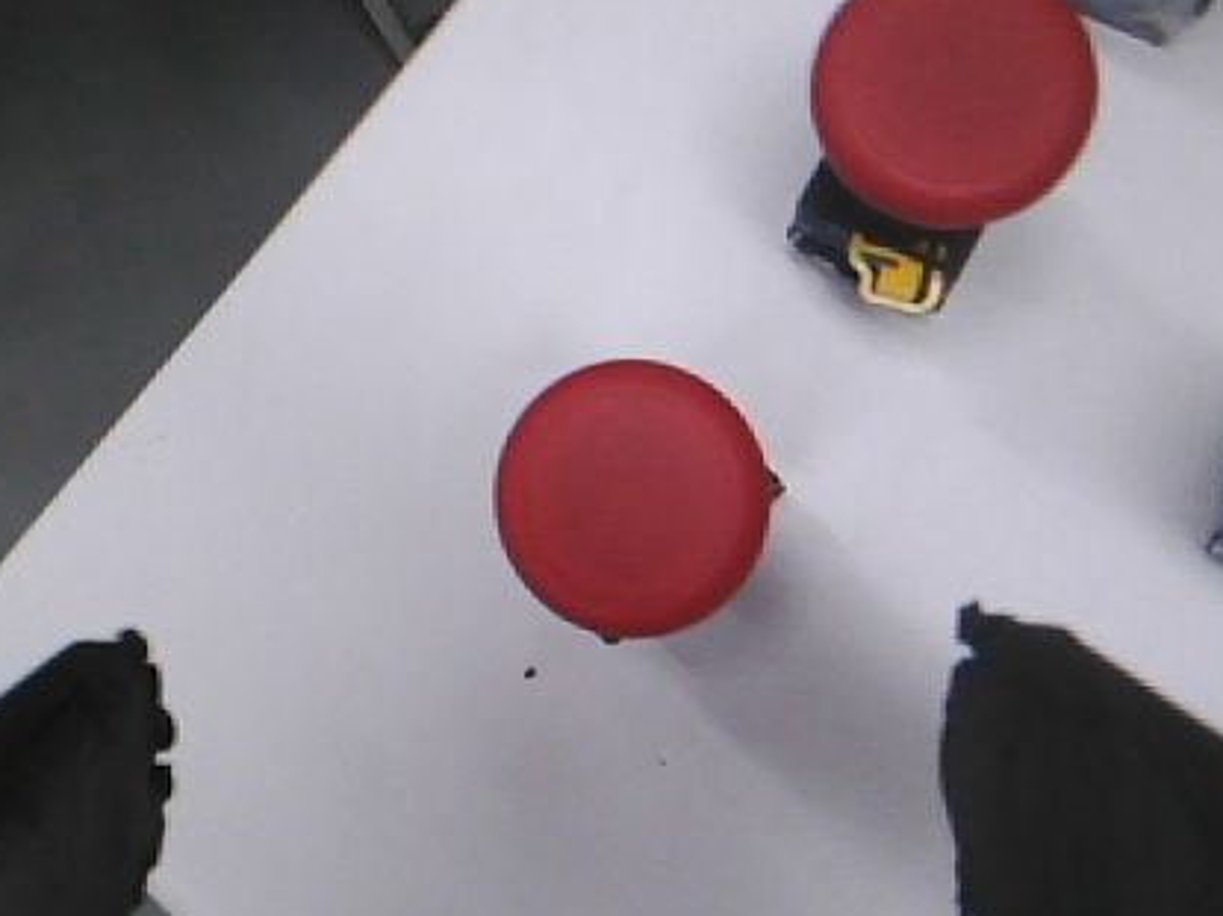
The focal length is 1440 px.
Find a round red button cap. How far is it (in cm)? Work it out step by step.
Pixel: (956, 69)
Edge pixels: (814, 88), (1094, 88)
Size in the image = 1094 - 814 = 280 px
Actual size ≈ 3.7 cm
Distance = focal length · actual size / size in the image = 1440 · 3.7 / 280 = 19.0 cm
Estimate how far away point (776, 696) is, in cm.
26.5
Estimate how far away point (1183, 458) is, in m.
0.260
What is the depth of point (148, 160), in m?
1.089
